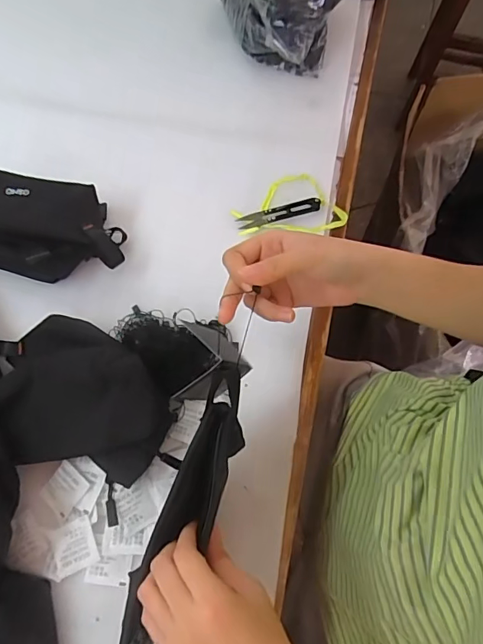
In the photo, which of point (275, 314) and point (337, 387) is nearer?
point (275, 314)

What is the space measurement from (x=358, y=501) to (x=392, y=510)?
0.058 meters

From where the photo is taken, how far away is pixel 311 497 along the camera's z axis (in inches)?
21.13

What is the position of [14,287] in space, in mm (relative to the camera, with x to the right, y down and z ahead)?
(-262, -40, 549)

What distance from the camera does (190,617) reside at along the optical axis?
308 mm

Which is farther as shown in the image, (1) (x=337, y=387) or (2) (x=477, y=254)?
(2) (x=477, y=254)

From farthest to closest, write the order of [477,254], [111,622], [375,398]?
1. [477,254]
2. [375,398]
3. [111,622]

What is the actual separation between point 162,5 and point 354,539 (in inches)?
29.58

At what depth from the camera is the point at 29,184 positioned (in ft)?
1.765

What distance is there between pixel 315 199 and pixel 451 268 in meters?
0.221

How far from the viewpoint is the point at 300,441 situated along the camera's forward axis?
48.0 centimetres

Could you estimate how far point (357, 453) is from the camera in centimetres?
48.2

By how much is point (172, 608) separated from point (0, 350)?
0.328 meters

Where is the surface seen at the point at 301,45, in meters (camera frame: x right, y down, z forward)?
(0.081, -0.371, 0.631)

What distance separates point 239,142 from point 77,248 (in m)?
0.276

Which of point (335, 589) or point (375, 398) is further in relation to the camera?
point (375, 398)

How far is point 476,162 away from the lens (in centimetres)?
108.2

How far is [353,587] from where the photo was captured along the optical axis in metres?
0.413

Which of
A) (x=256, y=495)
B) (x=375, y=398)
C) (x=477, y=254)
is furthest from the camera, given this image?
(x=477, y=254)

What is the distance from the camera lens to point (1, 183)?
1.738 ft

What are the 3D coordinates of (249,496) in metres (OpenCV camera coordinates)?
(0.009, 0.174, 0.467)

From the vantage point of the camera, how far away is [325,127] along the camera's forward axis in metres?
0.629

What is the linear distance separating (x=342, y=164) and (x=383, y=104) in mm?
1173
